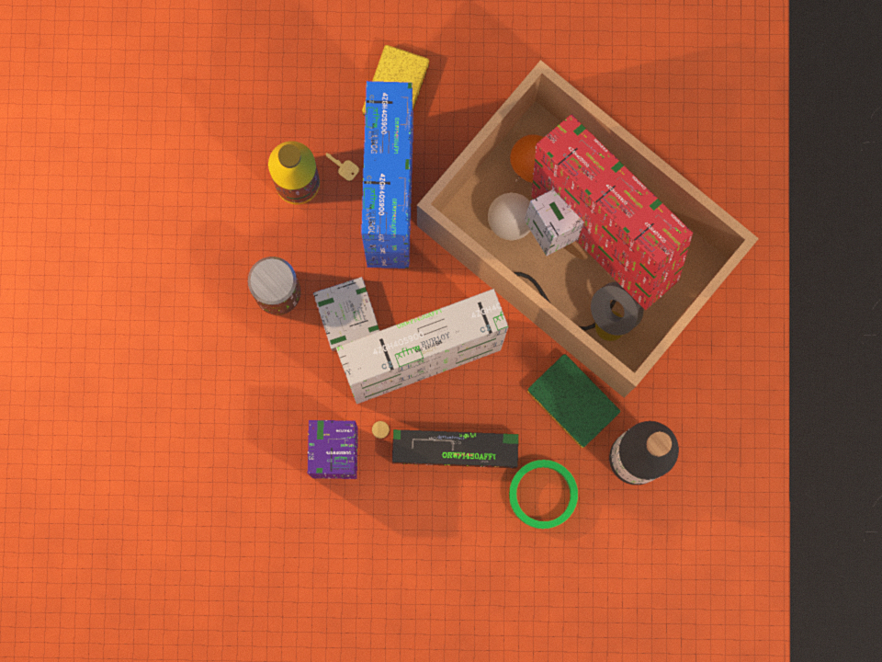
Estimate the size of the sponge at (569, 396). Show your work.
Actual size ≈ 11.3 cm
Opposite edges: (545, 371), (601, 429)
Size in the image = sqrt((601 - 545)^2 + (429 - 371)^2) = 81 px
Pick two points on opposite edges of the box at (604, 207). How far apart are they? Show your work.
Actual size ≈ 27.5 cm
Opposite edges: (538, 141), (678, 280)
Size in the image = sqrt((678 - 538)^2 + (280 - 141)^2) = 197 px
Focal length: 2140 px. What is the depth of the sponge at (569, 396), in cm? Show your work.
Depth = focal length * actual size / size in the image = 2140 * 11.3 / 81 = 298.5 cm
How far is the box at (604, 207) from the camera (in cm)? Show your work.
Depth = focal length * actual size / size in the image = 2140 * 27.5 / 197 = 298.7 cm
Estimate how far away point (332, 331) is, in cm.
298.9
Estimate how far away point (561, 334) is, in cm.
291.9
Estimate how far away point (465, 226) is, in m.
3.034
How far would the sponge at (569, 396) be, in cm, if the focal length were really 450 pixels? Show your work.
Depth = focal length * actual size / size in the image = 450 * 11.3 / 81 = 62.8 cm
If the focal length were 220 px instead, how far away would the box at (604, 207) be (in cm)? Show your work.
Depth = focal length * actual size / size in the image = 220 * 27.5 / 197 = 30.7 cm
